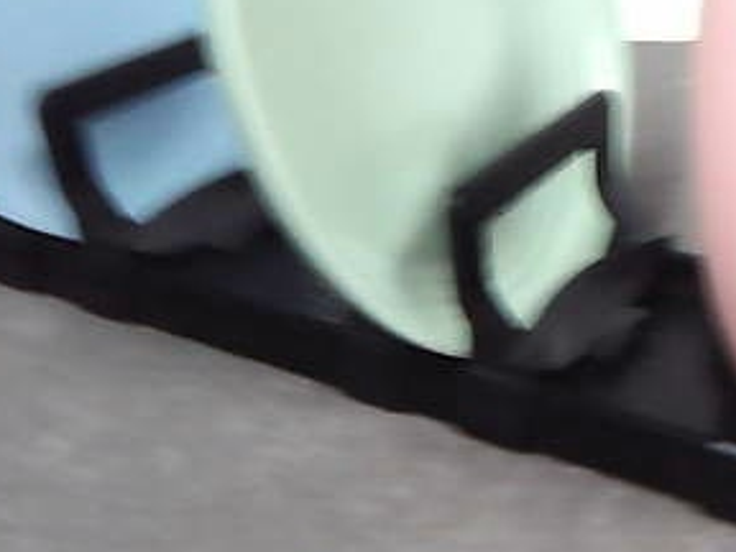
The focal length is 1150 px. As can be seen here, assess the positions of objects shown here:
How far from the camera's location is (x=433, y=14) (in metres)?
0.39

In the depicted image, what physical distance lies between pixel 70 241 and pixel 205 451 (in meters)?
0.11

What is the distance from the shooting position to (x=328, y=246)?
1.033ft

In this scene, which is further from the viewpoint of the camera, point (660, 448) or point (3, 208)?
point (3, 208)

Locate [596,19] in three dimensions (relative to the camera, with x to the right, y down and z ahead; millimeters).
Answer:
(85, -95, 433)

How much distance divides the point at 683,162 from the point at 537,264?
0.505 ft

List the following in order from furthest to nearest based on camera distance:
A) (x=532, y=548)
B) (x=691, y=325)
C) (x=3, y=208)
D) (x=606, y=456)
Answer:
1. (x=3, y=208)
2. (x=691, y=325)
3. (x=606, y=456)
4. (x=532, y=548)

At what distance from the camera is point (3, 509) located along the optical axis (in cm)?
34.2

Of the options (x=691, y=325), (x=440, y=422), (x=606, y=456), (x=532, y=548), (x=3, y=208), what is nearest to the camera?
(x=532, y=548)

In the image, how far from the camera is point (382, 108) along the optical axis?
14.44 inches

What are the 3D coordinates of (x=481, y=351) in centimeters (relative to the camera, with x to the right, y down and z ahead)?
(3.4, 2.2, 34.8)

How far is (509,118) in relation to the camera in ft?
1.36

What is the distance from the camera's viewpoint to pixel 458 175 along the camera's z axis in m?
0.40

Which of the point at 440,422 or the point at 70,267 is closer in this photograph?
the point at 440,422

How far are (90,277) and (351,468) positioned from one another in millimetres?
140

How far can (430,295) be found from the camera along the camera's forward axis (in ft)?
1.19

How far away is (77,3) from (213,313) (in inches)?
5.68

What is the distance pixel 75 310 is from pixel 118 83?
0.08 metres

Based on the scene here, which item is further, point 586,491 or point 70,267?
point 70,267

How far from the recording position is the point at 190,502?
1.107 feet

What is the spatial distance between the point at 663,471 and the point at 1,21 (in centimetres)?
28.9

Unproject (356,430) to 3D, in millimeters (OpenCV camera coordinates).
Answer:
(-4, 48, 363)

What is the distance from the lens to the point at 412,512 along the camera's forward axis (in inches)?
12.75
